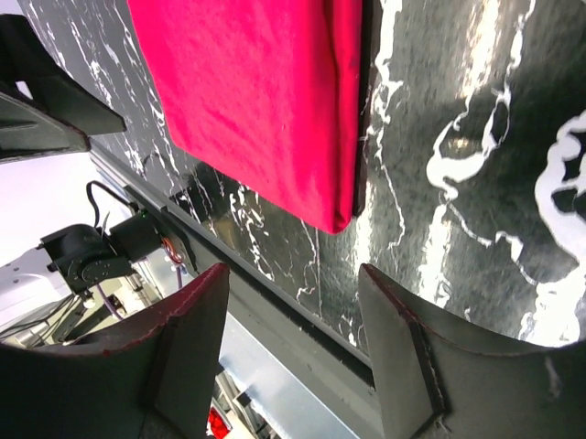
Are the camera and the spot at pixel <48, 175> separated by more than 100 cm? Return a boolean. False
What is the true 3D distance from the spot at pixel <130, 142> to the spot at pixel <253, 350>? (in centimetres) 34.1
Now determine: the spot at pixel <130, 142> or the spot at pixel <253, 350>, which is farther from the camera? spot at pixel <253, 350>
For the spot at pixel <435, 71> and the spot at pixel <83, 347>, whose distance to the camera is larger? spot at pixel <435, 71>
